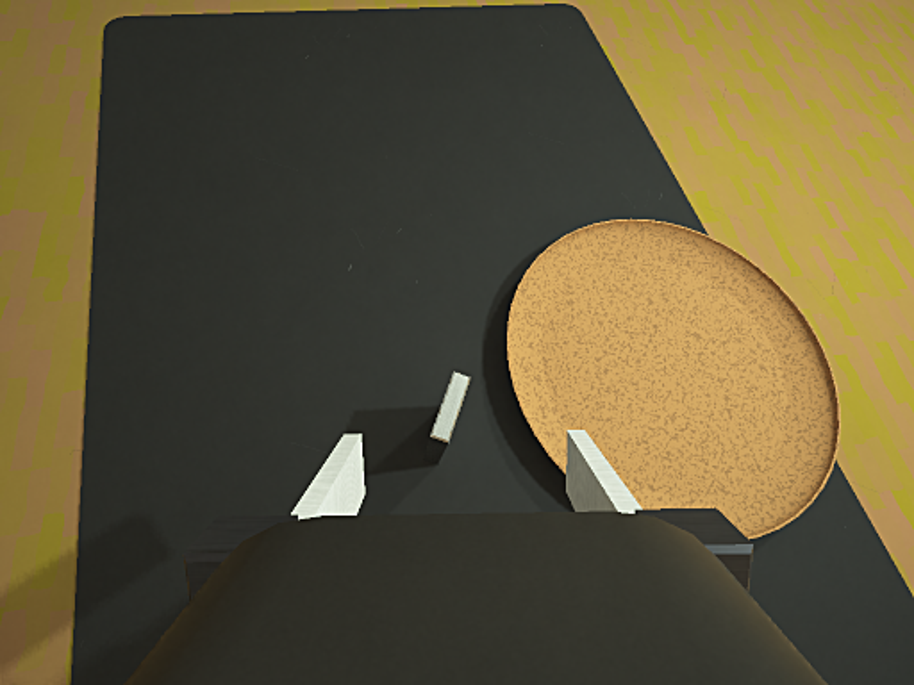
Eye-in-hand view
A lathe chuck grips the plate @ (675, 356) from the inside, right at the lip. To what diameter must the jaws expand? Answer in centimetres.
~18.8 centimeters
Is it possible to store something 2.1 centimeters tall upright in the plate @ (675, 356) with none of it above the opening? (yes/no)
no
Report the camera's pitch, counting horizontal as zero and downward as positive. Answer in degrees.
~64°
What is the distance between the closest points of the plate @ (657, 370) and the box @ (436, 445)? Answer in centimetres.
~2.9 centimeters
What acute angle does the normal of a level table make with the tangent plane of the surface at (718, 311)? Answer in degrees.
~90°
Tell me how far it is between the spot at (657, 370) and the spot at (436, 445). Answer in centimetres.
~14.5 centimeters
